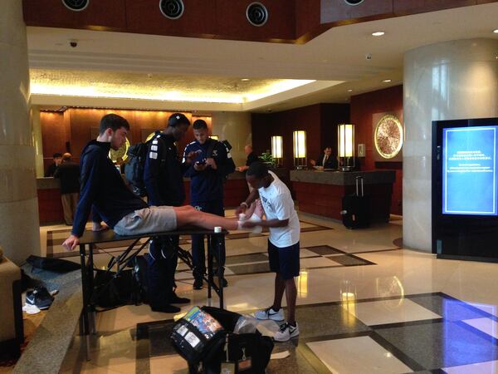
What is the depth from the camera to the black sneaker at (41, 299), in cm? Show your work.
Opposite edges: (25, 298), (54, 298)
Real span across the view: about 22.6 cm
Apparent span = 54 - 25 = 29 px
Focal length: about 430 px
Depth = focal length * real span / apparent span = 430 * 22.6 / 29 = 335.1 cm
